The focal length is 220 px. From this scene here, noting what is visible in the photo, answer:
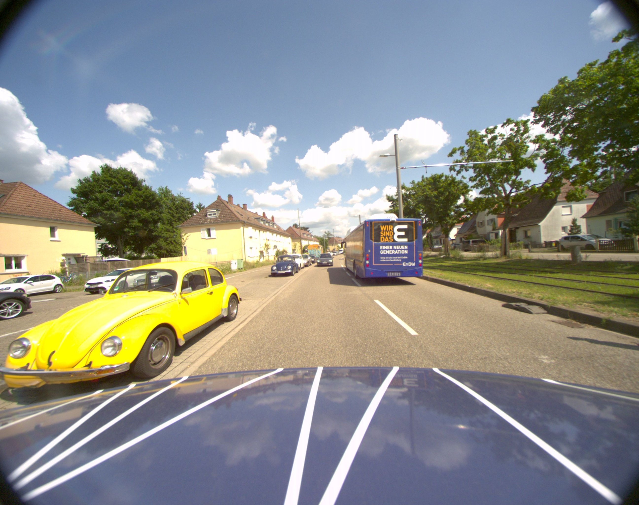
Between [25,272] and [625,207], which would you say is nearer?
[25,272]

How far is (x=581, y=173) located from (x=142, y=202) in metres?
45.2

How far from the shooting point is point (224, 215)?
103ft

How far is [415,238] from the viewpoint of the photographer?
31.6ft

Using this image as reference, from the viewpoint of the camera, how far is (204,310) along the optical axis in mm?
4230

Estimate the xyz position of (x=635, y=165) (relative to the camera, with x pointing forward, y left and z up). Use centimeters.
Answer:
(1048, -1470, 420)

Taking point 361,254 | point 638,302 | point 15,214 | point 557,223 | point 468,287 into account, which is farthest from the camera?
point 557,223

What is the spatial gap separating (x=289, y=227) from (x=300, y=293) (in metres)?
64.5

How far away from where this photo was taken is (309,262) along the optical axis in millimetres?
25820

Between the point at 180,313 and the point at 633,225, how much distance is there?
110 ft

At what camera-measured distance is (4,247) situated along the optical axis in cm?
1865

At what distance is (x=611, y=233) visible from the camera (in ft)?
69.3

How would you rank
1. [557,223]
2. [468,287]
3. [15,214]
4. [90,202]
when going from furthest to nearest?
[557,223] → [90,202] → [15,214] → [468,287]

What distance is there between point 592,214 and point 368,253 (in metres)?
31.6

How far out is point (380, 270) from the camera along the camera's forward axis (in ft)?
28.8

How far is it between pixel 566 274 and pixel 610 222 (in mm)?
21802

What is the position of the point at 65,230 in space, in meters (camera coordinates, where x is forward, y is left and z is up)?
(23.15, 26.29, 2.49)

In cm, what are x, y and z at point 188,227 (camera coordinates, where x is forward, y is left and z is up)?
(3120, 1844, 378)

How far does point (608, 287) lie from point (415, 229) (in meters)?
6.41

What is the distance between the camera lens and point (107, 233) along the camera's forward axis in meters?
27.7

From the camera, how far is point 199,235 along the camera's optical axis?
31.1m

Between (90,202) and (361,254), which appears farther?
(90,202)

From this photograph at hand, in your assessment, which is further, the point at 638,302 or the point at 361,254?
the point at 361,254
